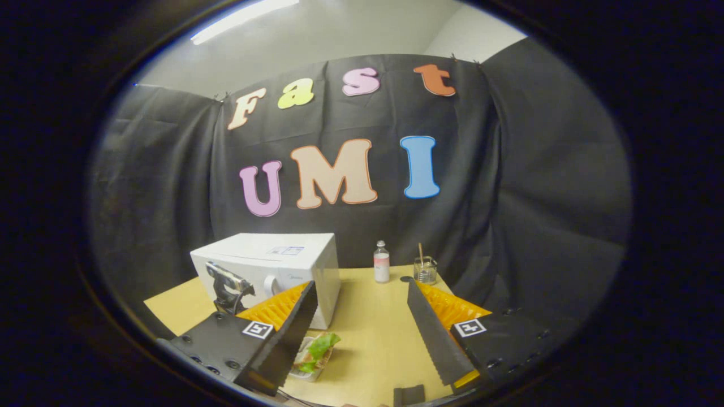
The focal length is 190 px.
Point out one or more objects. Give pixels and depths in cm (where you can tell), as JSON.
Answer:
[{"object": "small bottle", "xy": [382, 263], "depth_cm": 66.8}, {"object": "sandwich", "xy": [314, 353]}, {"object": "table", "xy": [373, 338], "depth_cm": 35.0}, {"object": "microwave", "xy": [271, 265], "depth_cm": 35.8}]

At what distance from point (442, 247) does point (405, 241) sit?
0.19 meters

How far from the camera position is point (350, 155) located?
2.430 feet

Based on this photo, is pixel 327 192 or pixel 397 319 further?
pixel 327 192

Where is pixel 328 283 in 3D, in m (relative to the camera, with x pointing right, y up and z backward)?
(-0.100, -0.246, -0.473)

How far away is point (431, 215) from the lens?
76.0 centimetres

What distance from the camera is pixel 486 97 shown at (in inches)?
24.47

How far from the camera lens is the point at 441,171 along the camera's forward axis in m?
0.73

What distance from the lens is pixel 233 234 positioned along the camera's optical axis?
2.833ft

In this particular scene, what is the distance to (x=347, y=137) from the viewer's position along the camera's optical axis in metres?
0.73

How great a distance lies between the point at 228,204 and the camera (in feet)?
2.76

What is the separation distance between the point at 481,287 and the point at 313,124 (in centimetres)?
131.1

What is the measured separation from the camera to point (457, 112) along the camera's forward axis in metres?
0.68

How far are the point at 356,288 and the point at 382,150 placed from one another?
0.65 metres

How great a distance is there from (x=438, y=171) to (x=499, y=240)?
51.5 cm

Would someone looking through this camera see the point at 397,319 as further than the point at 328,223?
No

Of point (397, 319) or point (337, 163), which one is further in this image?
point (337, 163)

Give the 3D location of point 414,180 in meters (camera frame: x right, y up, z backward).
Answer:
(0.218, 0.134, -0.740)
